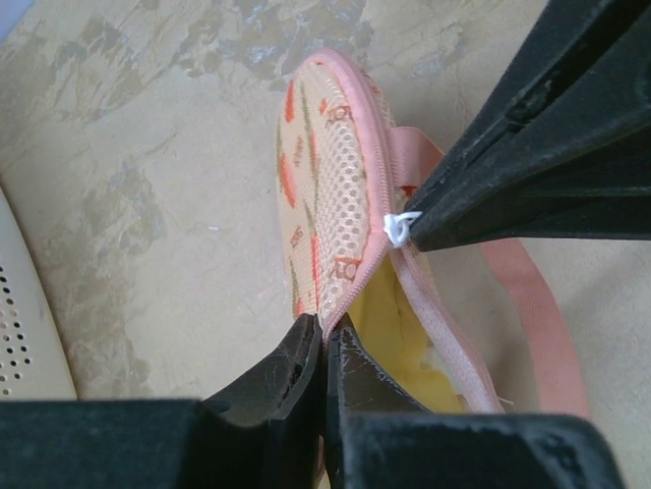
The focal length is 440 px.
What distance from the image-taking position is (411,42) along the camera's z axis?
0.29 metres

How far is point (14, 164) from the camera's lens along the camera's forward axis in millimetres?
437

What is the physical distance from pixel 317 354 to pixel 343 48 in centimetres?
26.8

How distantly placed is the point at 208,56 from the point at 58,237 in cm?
21.0

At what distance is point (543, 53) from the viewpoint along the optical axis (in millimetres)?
88

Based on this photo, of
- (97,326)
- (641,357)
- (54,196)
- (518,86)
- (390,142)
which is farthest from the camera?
(54,196)

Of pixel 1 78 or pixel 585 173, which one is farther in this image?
pixel 1 78

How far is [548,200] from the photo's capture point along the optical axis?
0.373 feet

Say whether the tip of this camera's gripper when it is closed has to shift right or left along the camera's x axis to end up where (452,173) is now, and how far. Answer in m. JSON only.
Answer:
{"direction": "right", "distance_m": 0.033}

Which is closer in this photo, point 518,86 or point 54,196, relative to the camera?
point 518,86

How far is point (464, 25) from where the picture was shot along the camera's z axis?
282mm

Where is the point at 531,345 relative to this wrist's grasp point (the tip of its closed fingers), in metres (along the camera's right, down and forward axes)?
(0.118, 0.033, 0.098)

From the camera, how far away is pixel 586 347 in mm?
237

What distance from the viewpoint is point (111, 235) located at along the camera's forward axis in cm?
38.1

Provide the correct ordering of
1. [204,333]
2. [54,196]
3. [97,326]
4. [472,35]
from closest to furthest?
[472,35] → [204,333] → [97,326] → [54,196]

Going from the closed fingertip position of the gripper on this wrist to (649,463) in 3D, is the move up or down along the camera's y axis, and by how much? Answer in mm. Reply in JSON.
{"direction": "down", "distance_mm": 91}

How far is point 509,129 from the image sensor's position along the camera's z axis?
0.323ft

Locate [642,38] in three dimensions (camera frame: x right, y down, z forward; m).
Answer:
(0.051, -0.033, 0.068)

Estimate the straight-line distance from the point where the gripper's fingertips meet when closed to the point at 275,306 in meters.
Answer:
0.17

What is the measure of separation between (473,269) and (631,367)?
9.9cm

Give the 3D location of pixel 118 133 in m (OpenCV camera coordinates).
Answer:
(-0.179, -0.095, 0.389)

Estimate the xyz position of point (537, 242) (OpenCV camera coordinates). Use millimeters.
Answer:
(126, -1, 252)

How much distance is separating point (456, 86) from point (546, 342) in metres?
0.17

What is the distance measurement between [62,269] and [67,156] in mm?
103

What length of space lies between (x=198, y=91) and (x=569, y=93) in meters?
0.33

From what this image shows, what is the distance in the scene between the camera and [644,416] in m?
0.22
